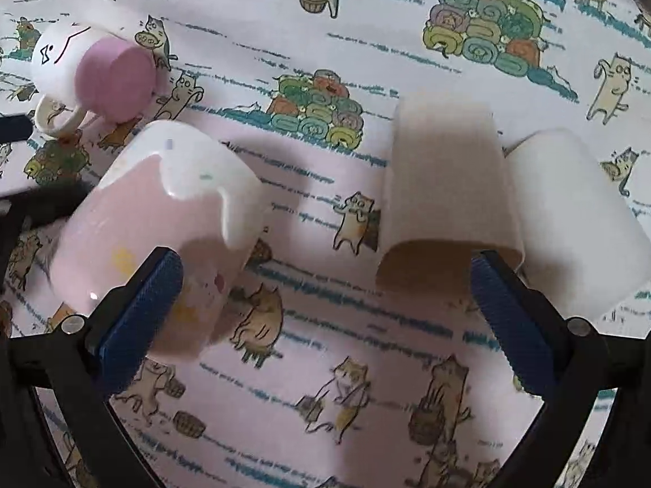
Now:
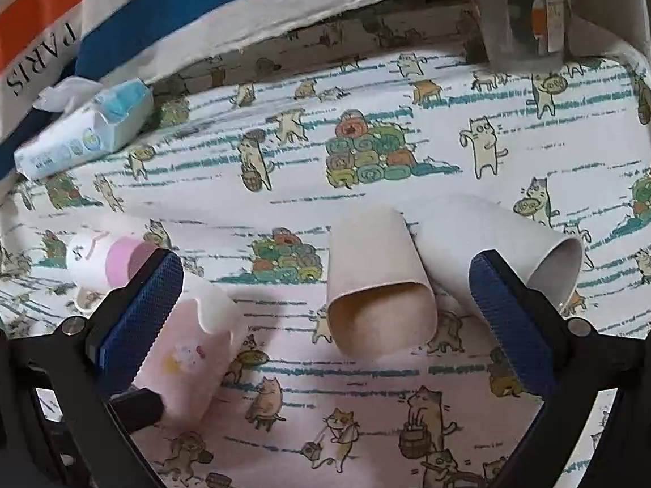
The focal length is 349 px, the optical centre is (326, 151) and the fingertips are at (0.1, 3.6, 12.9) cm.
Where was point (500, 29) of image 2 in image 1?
out of view
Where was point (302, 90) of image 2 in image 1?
out of view
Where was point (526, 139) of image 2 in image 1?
[648, 107]
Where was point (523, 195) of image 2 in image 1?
[611, 159]
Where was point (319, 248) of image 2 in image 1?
[369, 112]
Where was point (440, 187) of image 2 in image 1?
[549, 108]
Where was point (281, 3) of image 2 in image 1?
out of view
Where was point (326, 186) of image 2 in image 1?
[416, 42]
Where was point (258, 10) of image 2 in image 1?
out of view
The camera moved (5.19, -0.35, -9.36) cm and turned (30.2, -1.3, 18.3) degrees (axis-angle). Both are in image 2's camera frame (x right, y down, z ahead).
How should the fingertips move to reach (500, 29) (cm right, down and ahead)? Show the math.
In image 1: out of view, so can't triangulate
Estimated depth: about 24.9 cm
Right of the camera: about 14.3 cm
Down from the camera: about -10.1 cm
From the fingertips = (right, down, depth) - fingertips = (14.3, -10.1, 24.9) - (0.1, 3.6, 12.9) = (14.2, -13.7, 12.0) cm
If I closed now, would that point be between the fingertips? no
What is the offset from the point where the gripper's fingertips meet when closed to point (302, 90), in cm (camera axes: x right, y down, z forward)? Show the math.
In image 1: out of view, so can't triangulate
Estimated depth: about 35.9 cm
Right of the camera = (x - centre x) * depth / focal length = (302 - 326) * 35.9 / 349 = -2.5 cm
Down from the camera = (y - centre y) * depth / focal length = (90 - 151) * 35.9 / 349 = -6.3 cm
From the fingertips = (right, down, depth) - fingertips = (-2.5, -6.3, 35.9) - (0.1, 3.6, 12.9) = (-2.6, -9.9, 23.0) cm
If I closed now, would that point be between the fingertips? no
